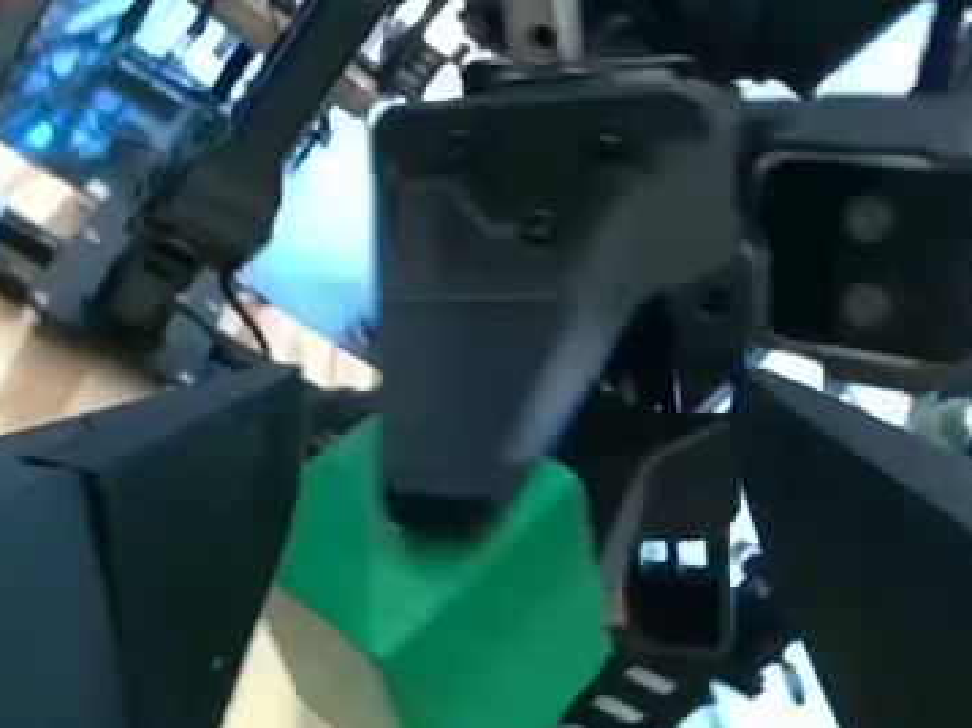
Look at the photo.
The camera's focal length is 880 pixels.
Which way, and how far, should the hand shift sideways to be centered on the block at [454, 574]? Report lengths in cm.
left by 0.8 centimeters
